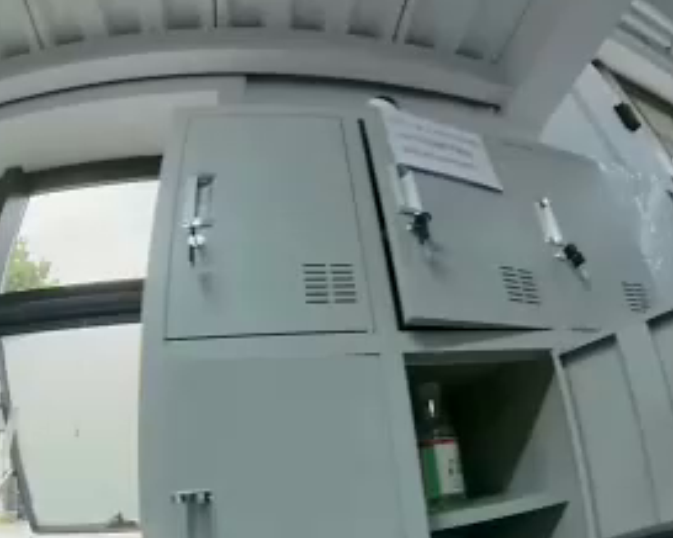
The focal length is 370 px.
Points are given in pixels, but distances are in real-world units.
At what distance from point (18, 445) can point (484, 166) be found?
63.94 inches

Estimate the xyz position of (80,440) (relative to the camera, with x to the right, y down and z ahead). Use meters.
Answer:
(-0.904, 0.529, 1.058)

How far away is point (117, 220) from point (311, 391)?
143.5 centimetres

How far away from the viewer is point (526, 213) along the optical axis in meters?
0.653

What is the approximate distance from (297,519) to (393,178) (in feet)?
1.587

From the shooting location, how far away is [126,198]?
1558mm

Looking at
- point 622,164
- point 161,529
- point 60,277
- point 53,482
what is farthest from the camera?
point 622,164

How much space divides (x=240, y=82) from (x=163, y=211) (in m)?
1.188

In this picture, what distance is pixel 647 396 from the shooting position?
36.5 centimetres

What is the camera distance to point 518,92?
63.86 inches

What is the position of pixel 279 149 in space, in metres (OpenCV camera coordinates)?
(-0.091, -0.196, 0.631)

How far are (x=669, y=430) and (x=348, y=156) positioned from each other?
0.610m

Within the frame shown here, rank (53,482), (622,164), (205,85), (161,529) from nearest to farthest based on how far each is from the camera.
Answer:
1. (161,529)
2. (53,482)
3. (205,85)
4. (622,164)

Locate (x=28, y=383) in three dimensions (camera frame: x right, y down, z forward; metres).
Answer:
(-1.137, 0.336, 1.116)

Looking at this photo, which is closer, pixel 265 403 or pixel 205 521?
pixel 205 521

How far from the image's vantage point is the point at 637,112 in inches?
129.28

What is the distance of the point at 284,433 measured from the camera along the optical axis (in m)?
0.374

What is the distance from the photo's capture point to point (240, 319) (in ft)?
1.487

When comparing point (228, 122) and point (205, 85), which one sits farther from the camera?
point (205, 85)

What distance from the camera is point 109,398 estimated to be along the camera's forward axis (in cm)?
113.3

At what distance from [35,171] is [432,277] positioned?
1893mm

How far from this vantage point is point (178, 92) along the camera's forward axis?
4.733 ft

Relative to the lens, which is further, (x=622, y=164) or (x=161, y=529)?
(x=622, y=164)
